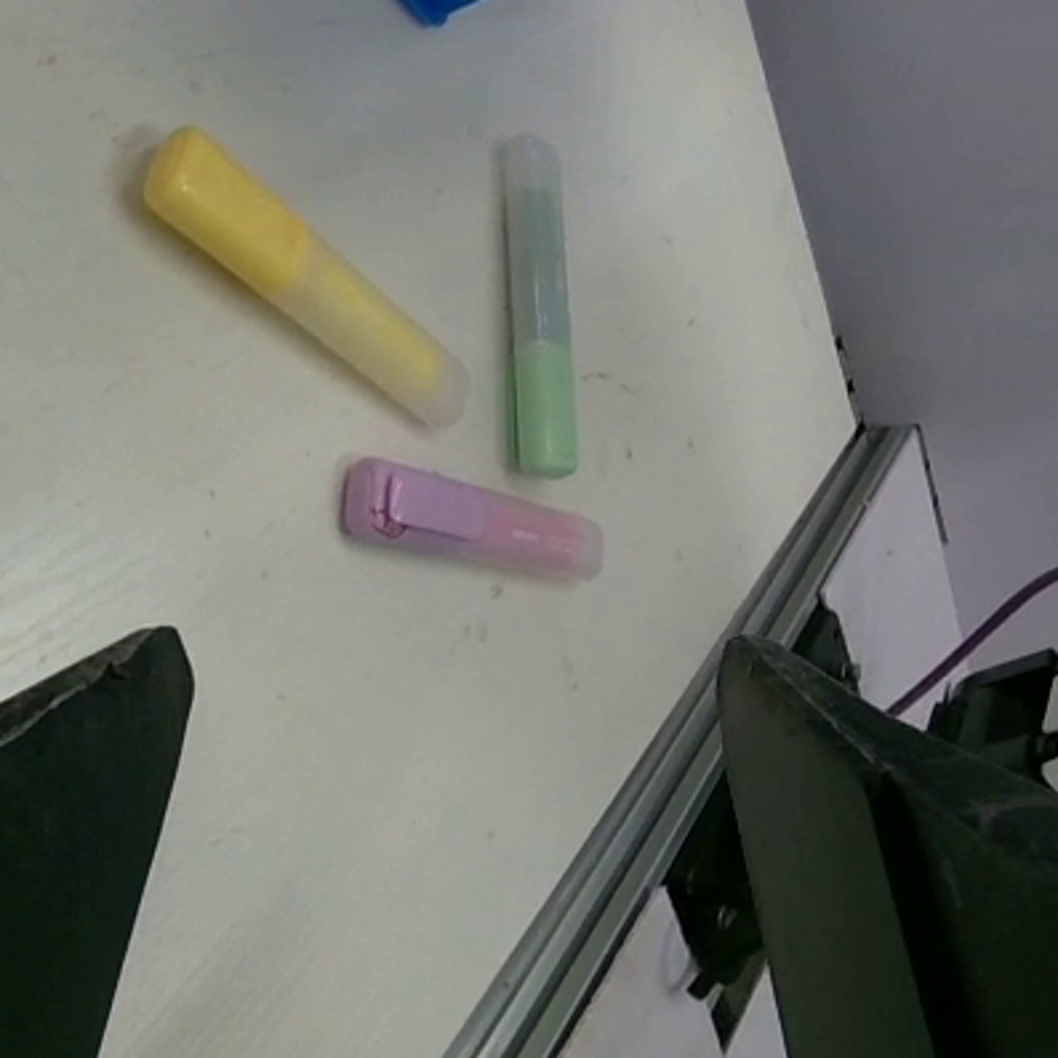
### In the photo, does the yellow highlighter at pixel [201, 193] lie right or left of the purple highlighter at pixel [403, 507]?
left

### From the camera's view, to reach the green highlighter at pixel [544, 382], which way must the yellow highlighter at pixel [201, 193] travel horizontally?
right

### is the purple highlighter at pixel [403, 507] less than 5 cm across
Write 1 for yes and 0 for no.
1

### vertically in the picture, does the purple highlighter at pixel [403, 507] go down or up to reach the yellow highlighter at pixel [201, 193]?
up

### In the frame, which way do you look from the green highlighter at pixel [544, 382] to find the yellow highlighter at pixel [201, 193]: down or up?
up

